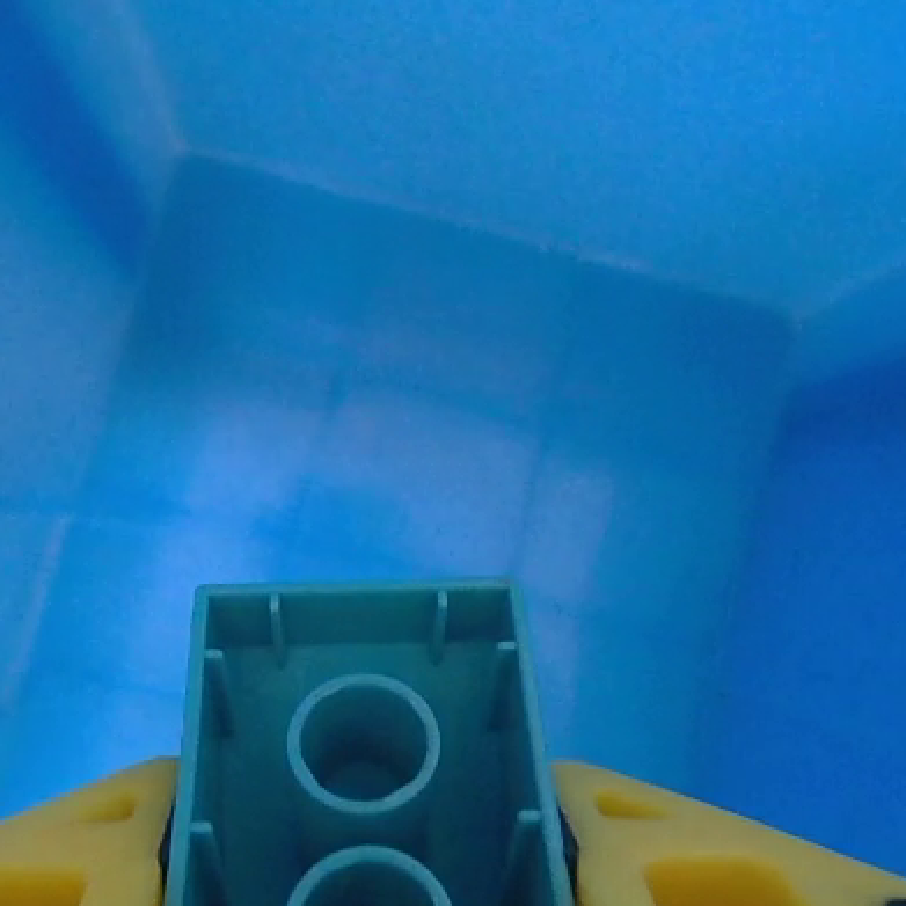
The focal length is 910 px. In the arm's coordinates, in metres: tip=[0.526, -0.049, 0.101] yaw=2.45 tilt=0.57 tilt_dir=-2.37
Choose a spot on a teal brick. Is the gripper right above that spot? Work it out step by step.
Teal brick: pixel (362, 846)
Going straight down, the gripper lands at: (373, 810)
Offset right in the picture ≈ -0.001 m
Offset up in the picture ≈ 0.000 m
Picture right, in the arm's axes = (cos(yaw), sin(yaw)) = (cos(2.45), sin(2.45)) = (-0.770, 0.638)
Picture up, in the arm's axes = (-sin(yaw), cos(yaw)) = (-0.638, -0.770)
Move = offset right × picture right + offset up × picture up = -0.001 × (-0.770, 0.638) + 0.000 × (-0.638, -0.770) = (0.001, -0.001) m
Goal = tip + move = (0.526, -0.049) + (0.001, -0.001) = (0.527, -0.050) m
Distance to move = √(0.001² + (-0.001)²) = 0.001 m
Lined up (within 0.02 m)? 0.001 < 0.02, so yes
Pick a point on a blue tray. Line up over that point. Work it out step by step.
Blue tray: pixel (427, 381)
Going straight down, the gripper lands at: (373, 810)
Offset right in the picture ≈ 0.016 m
Offset up in the picture ≈ 0.060 m
Picture right, in the arm's axes = (cos(yaw), sin(yaw)) = (cos(2.45), sin(2.45)) = (-0.770, 0.638)
Picture up, in the arm's axes = (-sin(yaw), cos(yaw)) = (-0.638, -0.770)
Move = offset right × picture right + offset up × picture up = 0.016 × (-0.770, 0.638) + 0.060 × (-0.638, -0.770) = (-0.051, -0.036) m
Goal = tip + move = (0.526, -0.049) + (-0.051, -0.036) = (0.475, -0.085) m
Distance to move = √((-0.051)² + (-0.036)²) = 0.062 m
Already lined up (within 0.02 m)? 0.062 ≥ 0.02, so no
